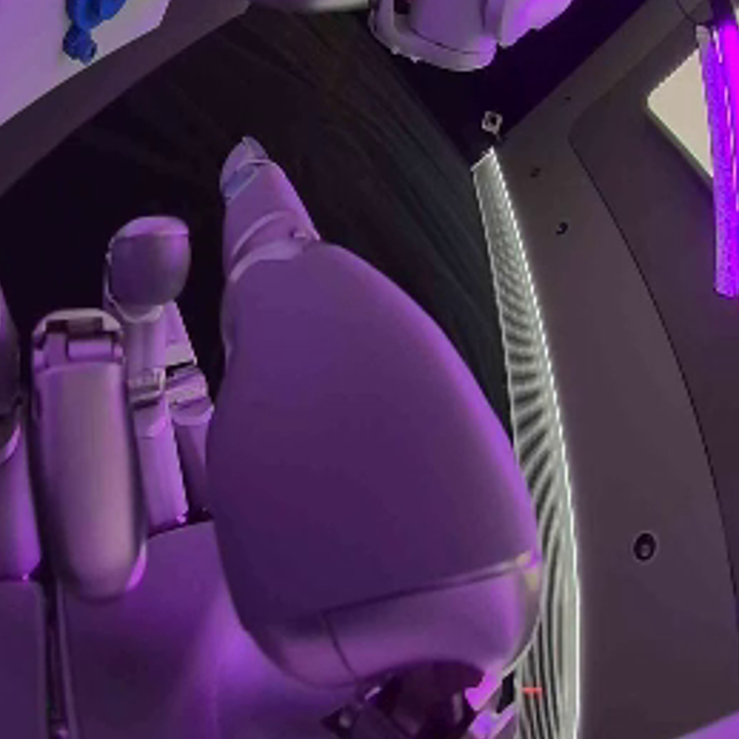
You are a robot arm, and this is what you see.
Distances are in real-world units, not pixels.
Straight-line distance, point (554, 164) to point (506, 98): 0.6 m.
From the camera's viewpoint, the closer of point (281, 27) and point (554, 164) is point (281, 27).
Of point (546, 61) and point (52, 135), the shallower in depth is point (52, 135).
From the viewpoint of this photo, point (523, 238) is 2.2 m away.
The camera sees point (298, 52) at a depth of 1.5 m.
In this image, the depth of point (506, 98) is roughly 2.6 m.
